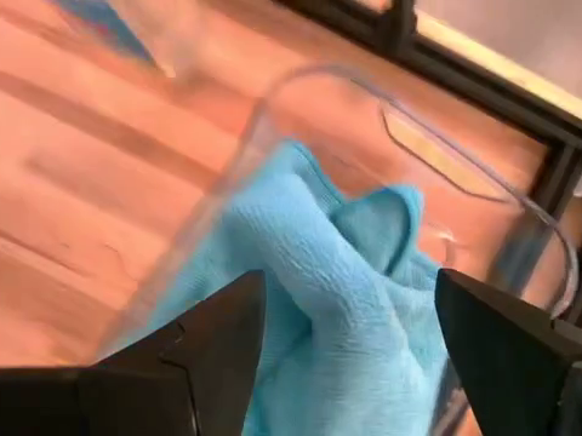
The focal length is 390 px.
Guess how far the spot at pixel x=232, y=214 is from the lens. Report lengths in cm. From where the picture was taken, the spot at pixel x=232, y=214 is about 20.8 cm away.
depth from camera for the spot at pixel x=200, y=29
Report lengths in cm. The scene depth at the spot at pixel x=200, y=29 is 27.9 cm.
What's the range from the camera to the spot at pixel x=12, y=52, in cm? From the lens, the spot at pixel x=12, y=52 is about 28.3 cm away.
